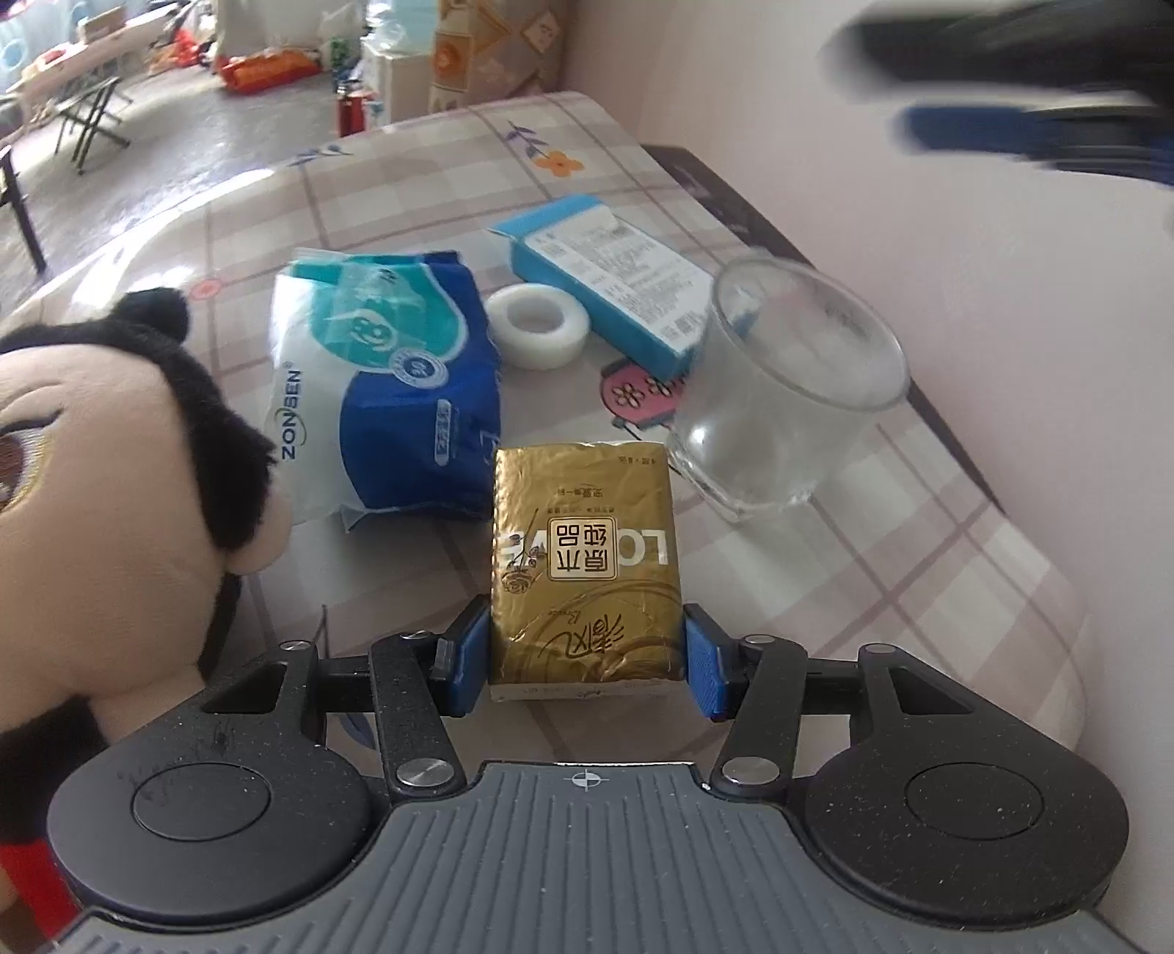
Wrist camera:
In a horizontally mirrored copy of this shot, the gold tissue pack sits on which side of the plush doll, left or right?
Left.
Suppose the gold tissue pack and the plush doll swapped positions. From the camera's view, which side of the plush doll would the gold tissue pack sit on, left or right?
Left.
